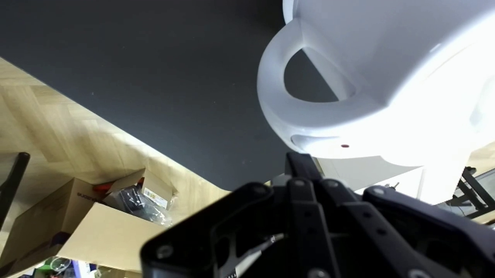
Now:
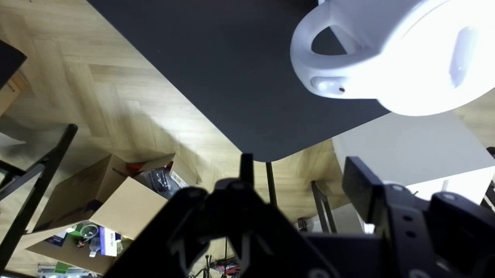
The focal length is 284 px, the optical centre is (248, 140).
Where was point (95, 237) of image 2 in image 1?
[68, 268]
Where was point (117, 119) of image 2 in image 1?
[74, 140]
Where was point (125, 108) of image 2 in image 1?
[81, 128]
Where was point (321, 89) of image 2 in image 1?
[306, 148]
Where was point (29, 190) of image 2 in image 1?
out of view
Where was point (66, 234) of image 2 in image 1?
[35, 269]
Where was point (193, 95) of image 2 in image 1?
[146, 134]
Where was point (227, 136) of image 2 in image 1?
[196, 171]
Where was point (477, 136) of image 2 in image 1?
hidden
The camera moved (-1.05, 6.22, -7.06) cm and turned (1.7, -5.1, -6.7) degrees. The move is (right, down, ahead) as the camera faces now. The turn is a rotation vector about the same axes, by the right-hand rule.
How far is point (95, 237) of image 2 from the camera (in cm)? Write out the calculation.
Match in image 1: (68, 268)
Lens distortion: small
With the camera's turn undone = (68, 268) rotated by (-1.7, 5.1, 6.7) degrees = (86, 252)
Shift in y = 252 - 237 = 15 px
Pixels from centre = 252 - 140 = 112 px
Depth = (focal length * move down - pixels from centre * move ahead) / shift = (284 * 6.22 - 112 * (-7.06)) / 15 = (1766.48 - (-790.72)) / 15 = 2557.2 / 15 = 170.5 cm
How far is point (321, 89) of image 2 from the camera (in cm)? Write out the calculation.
Match in image 1: (306, 148)
Lens distortion: small
With the camera's turn undone = (306, 148) rotated by (-1.7, 5.1, 6.7) degrees = (331, 165)
Shift in y = 165 - 89 = 76 px
Pixels from centre = 165 - 140 = 25 px
Depth = (focal length * move down - pixels from centre * move ahead) / shift = (284 * 6.22 - 25 * (-7.06)) / 76 = (1766.48 - (-176.5)) / 76 = 1942.98 / 76 = 25.6 cm
